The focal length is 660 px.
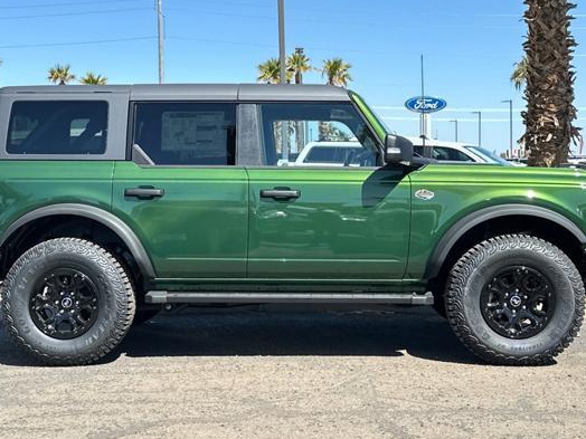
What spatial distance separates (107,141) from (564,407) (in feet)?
12.3

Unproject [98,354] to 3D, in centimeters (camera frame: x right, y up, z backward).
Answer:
(-149, -104, -503)

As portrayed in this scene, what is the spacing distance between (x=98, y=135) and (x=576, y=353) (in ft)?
13.9

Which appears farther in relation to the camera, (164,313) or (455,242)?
(164,313)

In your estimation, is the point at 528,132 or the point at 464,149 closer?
the point at 528,132

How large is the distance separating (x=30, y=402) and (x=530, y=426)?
3.15m

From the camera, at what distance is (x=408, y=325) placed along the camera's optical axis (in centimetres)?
649

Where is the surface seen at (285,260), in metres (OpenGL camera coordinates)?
(-0.06, -0.32, -5.03)

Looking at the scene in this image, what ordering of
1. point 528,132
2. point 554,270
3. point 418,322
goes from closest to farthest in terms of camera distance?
point 554,270 → point 418,322 → point 528,132

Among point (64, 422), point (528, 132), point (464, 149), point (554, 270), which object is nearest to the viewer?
point (64, 422)

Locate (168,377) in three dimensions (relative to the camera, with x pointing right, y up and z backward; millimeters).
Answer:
(-920, -1163, -4840)

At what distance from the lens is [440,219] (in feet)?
16.4

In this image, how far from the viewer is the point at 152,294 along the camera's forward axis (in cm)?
508

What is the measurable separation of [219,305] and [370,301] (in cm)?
131

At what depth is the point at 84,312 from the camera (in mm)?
5099

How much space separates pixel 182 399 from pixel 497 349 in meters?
2.36

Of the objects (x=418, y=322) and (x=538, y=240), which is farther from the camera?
(x=418, y=322)

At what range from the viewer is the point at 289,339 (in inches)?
234

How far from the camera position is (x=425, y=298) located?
5.08 m

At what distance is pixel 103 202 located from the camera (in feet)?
16.3

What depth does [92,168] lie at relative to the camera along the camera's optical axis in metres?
5.06

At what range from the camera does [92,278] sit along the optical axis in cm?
499

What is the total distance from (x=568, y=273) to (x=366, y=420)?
6.80 feet
